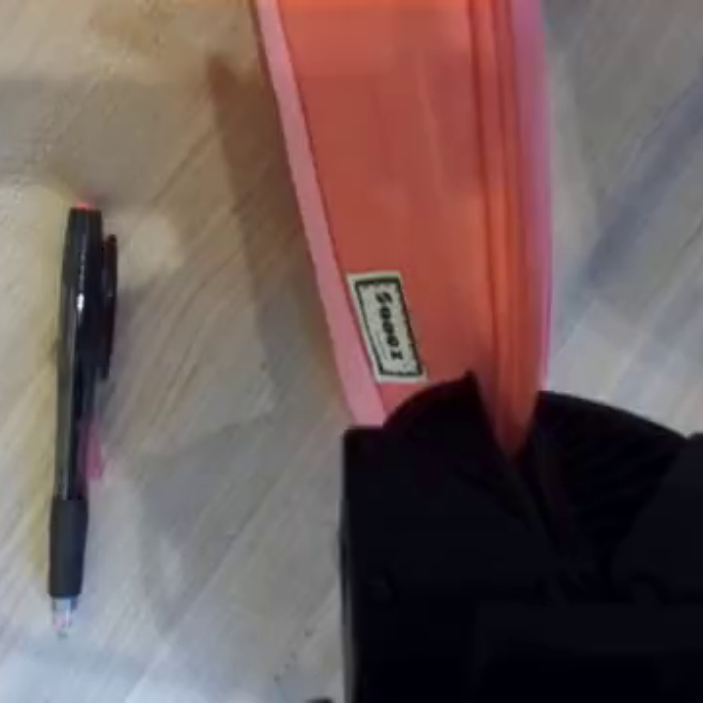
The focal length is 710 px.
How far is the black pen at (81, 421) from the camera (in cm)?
24.0
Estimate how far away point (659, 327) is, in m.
0.301
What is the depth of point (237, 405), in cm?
25.3
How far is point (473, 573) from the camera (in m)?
0.109
